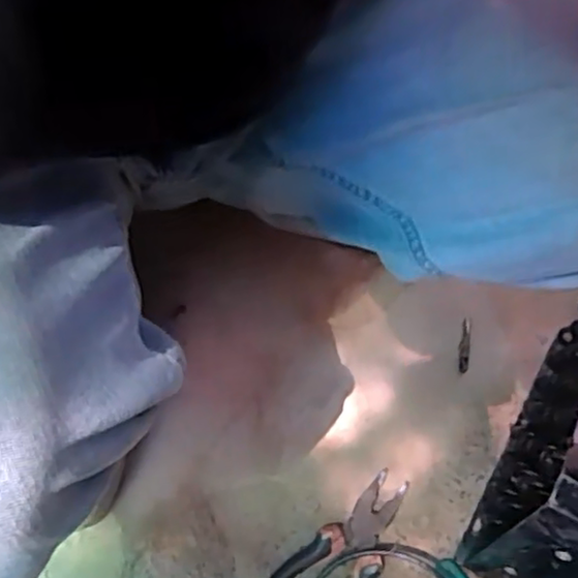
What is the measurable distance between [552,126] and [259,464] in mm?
379

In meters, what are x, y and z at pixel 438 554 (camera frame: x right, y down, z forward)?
(0.128, 0.227, 0.562)

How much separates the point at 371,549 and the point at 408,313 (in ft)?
0.754

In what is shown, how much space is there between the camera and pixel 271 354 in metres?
0.661

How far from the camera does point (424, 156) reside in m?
0.376

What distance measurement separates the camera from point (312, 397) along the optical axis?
25.04 inches

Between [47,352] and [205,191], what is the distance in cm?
30.0

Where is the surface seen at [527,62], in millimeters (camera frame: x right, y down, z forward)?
(110, -100, 344)

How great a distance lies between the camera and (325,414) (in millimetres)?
627

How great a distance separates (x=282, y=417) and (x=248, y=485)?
70 mm

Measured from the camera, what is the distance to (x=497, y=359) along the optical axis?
64.9cm

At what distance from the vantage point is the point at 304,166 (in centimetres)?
42.8

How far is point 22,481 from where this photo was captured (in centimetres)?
19.7

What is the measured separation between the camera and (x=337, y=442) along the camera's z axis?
2.021 feet

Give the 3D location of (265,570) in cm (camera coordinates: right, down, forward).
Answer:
(-2.0, 24.0, 56.4)

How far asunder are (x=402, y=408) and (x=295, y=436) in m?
0.103

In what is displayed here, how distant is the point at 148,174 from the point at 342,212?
121mm

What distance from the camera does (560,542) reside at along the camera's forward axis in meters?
0.400
